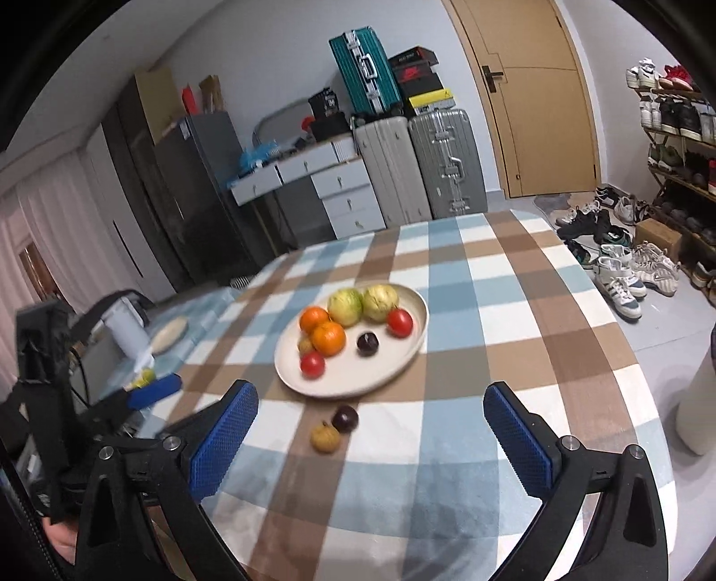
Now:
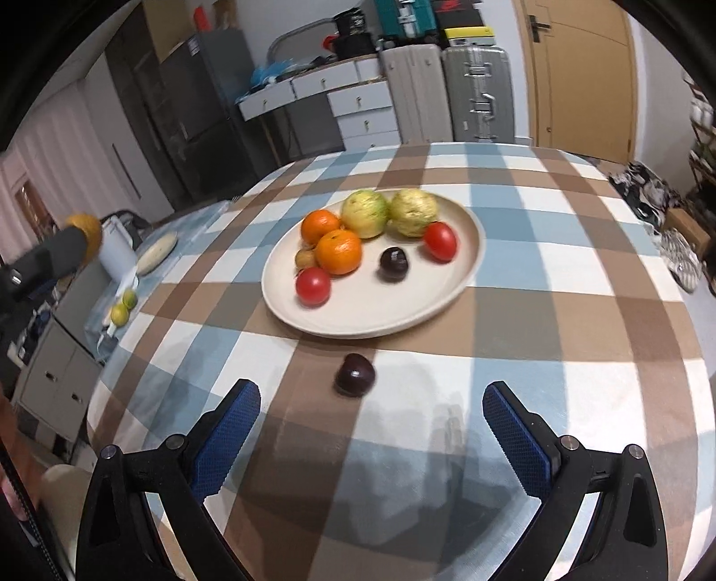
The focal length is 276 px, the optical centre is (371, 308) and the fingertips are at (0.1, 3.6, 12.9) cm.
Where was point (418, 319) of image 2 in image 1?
[386, 379]
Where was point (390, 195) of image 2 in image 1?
[363, 291]
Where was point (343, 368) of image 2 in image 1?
[336, 415]
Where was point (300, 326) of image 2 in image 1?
[306, 392]
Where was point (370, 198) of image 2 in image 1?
[348, 295]
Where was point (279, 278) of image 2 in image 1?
[287, 359]
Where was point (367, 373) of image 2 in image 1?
[352, 416]
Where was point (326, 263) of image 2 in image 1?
[320, 348]
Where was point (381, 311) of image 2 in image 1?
[360, 376]
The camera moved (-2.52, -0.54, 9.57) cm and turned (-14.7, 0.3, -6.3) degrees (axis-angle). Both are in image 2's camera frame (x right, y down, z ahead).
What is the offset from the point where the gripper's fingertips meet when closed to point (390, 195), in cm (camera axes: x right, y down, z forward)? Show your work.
Same point in image 1: (363, 291)
Lens distortion: too large to triangulate
Depth by eye ≈ 30.3 cm
Right of the camera ≈ 2.3 cm
Down from the camera ≈ -13.2 cm
From the fingertips = (right, down, depth) − fingertips = (2.3, -13.2, 30.3) − (0.1, 3.6, 12.9) = (2.2, -16.8, 17.4) cm
Between the fingers? no
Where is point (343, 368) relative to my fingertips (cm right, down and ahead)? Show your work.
Same point in image 1: (336, 415)
Lens distortion: too large to triangulate
Depth by eye ≈ 17.3 cm
Right of the camera = (x − centre x) × depth ÷ focal length = (343 − 371) × 17.3 ÷ 276 = -1.8 cm
Down from the camera = (y − centre y) × depth ÷ focal length = (368 − 308) × 17.3 ÷ 276 = 3.8 cm
From the fingertips = (right, down, depth) − fingertips = (-1.8, 3.8, 17.3) − (0.1, 3.6, 12.9) = (-1.9, 0.2, 4.4) cm
Between the fingers? no
